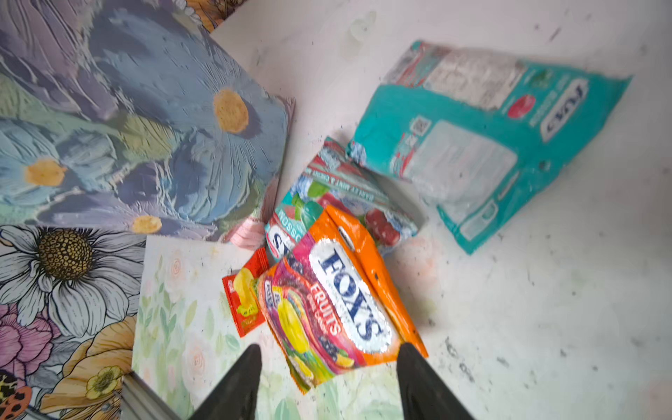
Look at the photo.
- The teal packet located at column 477, row 123, left of the hand or right of it?
- right
- How far to go forward till I'm level with the orange packet located at column 332, row 308? Report lengths in cm. Don't use digits.
- nine centimetres
- Along the line the hand is pointing, how far ahead of the fingertips does the teal packet located at column 477, row 123 lie? Report lengths in cm. Don't use digits.
- eleven centimetres
- Based on the wrist camera, what up or down move of the end effector aligns it with the teal packet located at column 477, row 123? Report lengths in cm. Don't use digits.
- seven centimetres up
- Depth of the yellow fruit located at column 290, row 322 from the viewer? Report lengths in cm. Don't use digits.
- twenty-three centimetres
- For alignment with the yellow fruit located at column 290, row 322, is a left correction of the hand required? True or false?
- true
